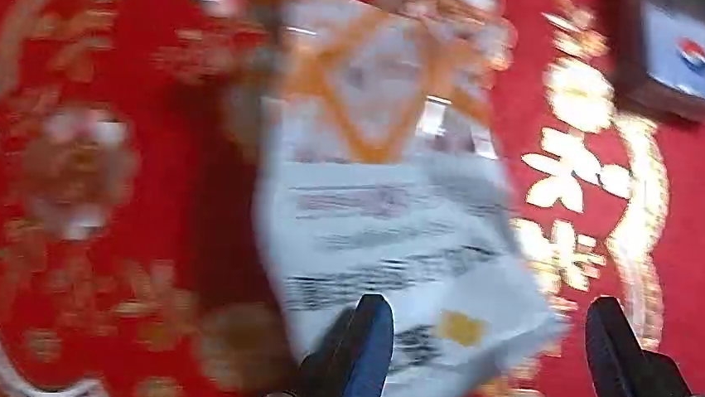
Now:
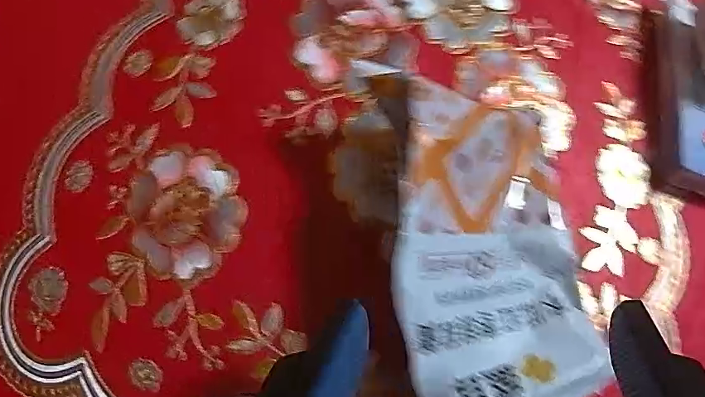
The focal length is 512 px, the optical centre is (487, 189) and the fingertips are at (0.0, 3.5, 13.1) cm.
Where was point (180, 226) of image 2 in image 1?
[73, 185]
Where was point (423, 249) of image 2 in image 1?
[302, 184]
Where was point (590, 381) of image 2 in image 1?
[534, 342]
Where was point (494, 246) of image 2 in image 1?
[403, 179]
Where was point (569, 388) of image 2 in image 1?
[504, 351]
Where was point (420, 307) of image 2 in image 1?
[298, 254]
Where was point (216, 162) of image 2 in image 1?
[112, 114]
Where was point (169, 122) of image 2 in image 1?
[69, 79]
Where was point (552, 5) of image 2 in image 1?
out of view
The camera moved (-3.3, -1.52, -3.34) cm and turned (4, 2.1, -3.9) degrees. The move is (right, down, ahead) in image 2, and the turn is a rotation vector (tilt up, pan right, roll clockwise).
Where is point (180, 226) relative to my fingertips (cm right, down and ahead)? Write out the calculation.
Same point in image 1: (73, 185)
Lens distortion: too large to triangulate
Estimated depth ≈ 15.7 cm
Right of the camera ≈ -10.8 cm
Down from the camera ≈ 1.3 cm
From the fingertips = (right, down, depth) - fingertips = (-10.8, 1.3, 15.7) - (0.0, 3.5, 13.1) = (-10.8, -2.2, 2.6) cm
Between the fingers? no
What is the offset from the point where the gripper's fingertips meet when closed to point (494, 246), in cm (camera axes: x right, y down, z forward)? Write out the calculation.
Same point in image 1: (403, 179)
Lens distortion: small
Corrected for the turn = (403, 179) rotated by (-4, -2.1, 3.9) degrees = (383, 208)
Parallax in x = 383 - 494 = -111 px
Pixels from centre = 383 - 487 = -104 px
Depth = (focal length * move right - pixels from centre * move ahead) / parallax = (512 * (-3.3) - (-104) * (-3.34)) / (-111) = (-1689.6 - 347.36) / (-111) = -2036.96 / (-111) = 18.4 cm
Right of the camera = (x - centre x) * depth / focal length = (494 - 487) * 18.4 / 512 = 0.3 cm
Down from the camera = (y - centre y) * depth / focal length = (246 - 189) * 18.4 / 512 = 2.0 cm
From the fingertips = (right, down, depth) - fingertips = (0.3, 2.0, 18.4) - (0.0, 3.5, 13.1) = (0.3, -1.5, 5.3) cm
Between the fingers? no
